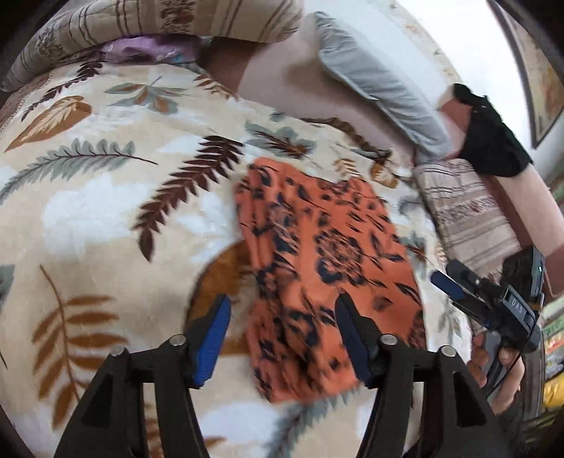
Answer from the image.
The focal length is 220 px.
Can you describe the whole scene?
A folded piece of orange floral fabric lies on a cream cover printed with brown and grey-green leaves. Pillows and cushions, some of them striped, line the far side, and a black item is draped over at the upper right. Black gripper parts show along the bottom, and a hand is holding a black device at the right.

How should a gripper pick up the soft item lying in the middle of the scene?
Pinch a raised fold or edge of the fabric and lift it slowly so that it doesn't snag the cover underneath.

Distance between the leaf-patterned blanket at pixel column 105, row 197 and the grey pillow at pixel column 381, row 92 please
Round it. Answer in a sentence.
My estimate is 23 in.

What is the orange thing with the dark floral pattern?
A piece of patterned cloth

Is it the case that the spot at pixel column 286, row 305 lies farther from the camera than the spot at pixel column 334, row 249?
no

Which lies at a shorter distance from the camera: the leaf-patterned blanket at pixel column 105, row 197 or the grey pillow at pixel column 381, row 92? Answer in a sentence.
The leaf-patterned blanket is closest.

